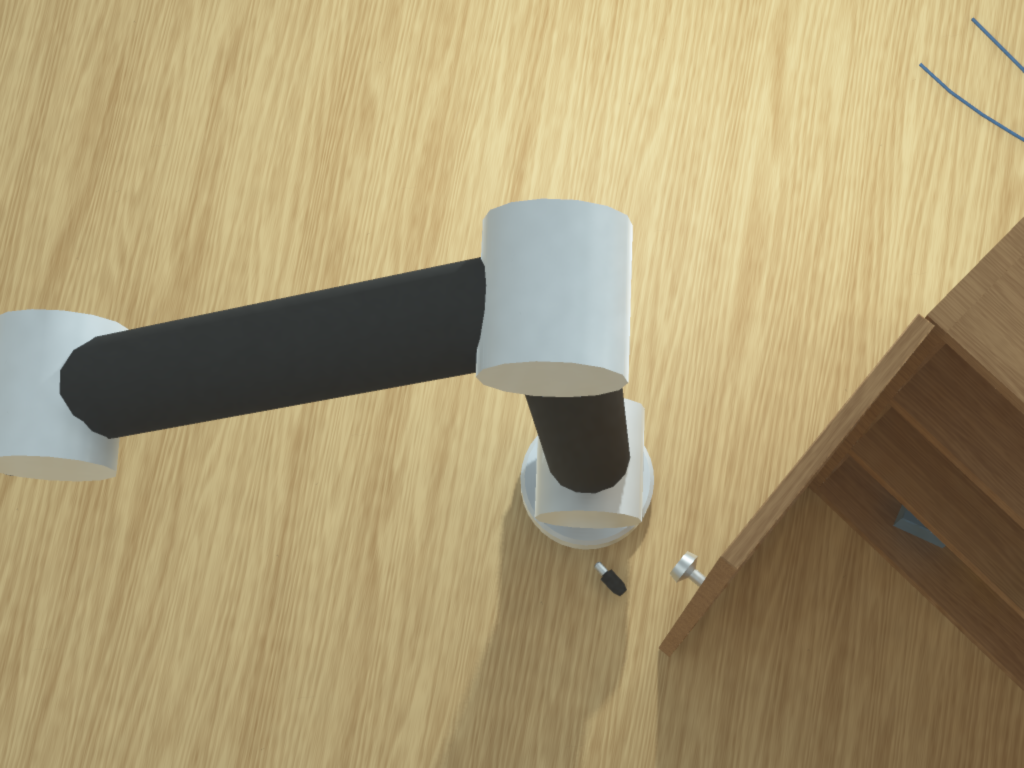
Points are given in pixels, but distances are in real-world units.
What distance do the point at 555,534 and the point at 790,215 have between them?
0.416 meters

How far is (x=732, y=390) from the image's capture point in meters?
1.954

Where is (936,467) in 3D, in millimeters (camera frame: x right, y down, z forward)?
(374, 74, 1712)

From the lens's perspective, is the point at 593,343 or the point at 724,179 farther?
the point at 724,179

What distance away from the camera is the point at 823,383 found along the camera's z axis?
195.5 cm

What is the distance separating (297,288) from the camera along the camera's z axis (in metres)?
1.982

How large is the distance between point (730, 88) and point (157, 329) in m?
0.850

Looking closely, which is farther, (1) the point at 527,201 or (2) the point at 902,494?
(2) the point at 902,494

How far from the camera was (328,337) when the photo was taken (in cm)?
130.7

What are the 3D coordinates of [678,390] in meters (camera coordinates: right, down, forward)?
(0.168, 0.007, 1.954)

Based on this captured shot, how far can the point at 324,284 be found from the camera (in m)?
1.982

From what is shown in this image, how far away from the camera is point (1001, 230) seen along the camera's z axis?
78.37 inches

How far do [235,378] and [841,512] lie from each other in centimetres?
77.7

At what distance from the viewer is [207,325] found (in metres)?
1.356

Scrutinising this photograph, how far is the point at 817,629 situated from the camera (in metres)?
1.898

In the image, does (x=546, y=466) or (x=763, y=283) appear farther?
(x=763, y=283)

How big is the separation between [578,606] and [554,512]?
165 millimetres
